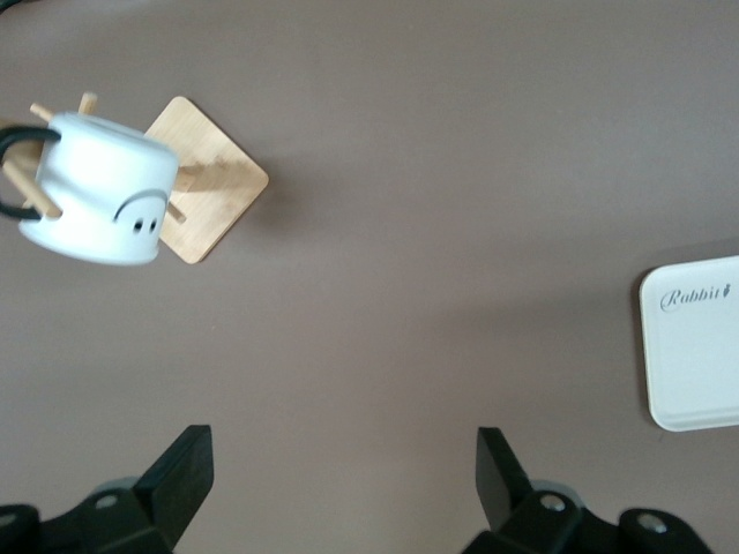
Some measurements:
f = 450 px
Test item: indicate whether the cup at 105,192 is located left or right of the gripper. Tell me briefly.
Left.

How far in the gripper's pointing direction does the cup at 105,192 lie beyond the fingertips? I need it in millimeters. Tell me briefly.
Approximately 155 mm.

Give the vertical distance between the gripper's pointing direction and the cup at 105,192 in the hand-mounted camera view. I need it in millimeters. Tell me briefly.
About 112 mm up.

